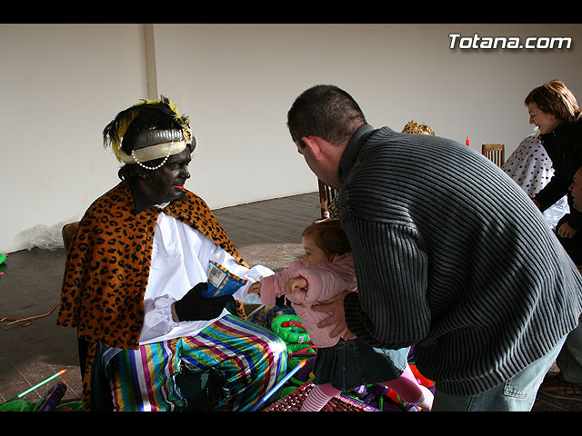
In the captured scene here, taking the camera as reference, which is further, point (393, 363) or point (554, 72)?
point (554, 72)

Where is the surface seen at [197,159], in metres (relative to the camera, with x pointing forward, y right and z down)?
(7.81, -1.46, -0.92)

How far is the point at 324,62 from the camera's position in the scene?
9172 millimetres

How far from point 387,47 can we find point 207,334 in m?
9.01

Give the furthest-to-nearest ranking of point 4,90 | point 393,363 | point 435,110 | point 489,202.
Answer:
1. point 435,110
2. point 4,90
3. point 393,363
4. point 489,202

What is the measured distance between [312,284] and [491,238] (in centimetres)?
70

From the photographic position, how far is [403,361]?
2.14m

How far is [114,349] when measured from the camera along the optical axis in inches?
84.7

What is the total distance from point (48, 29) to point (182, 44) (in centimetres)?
191

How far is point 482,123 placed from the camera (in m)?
12.3

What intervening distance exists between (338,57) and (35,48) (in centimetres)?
535

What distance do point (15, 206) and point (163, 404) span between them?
4852 mm

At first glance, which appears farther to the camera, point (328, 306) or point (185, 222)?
point (185, 222)

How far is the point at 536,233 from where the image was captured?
4.24 ft

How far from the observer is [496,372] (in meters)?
1.33

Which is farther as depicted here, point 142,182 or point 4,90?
point 4,90

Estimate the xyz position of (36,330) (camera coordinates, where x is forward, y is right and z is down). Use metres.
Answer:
(3.88, -1.98, 0.88)

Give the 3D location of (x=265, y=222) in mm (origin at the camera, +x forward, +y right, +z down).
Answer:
(7176, -374, 72)

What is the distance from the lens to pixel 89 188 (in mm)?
6680

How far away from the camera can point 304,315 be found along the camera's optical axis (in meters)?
1.99

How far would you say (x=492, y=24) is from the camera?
12.2 meters

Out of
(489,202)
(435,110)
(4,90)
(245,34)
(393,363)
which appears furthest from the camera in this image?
(435,110)

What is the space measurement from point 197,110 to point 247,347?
19.3 feet
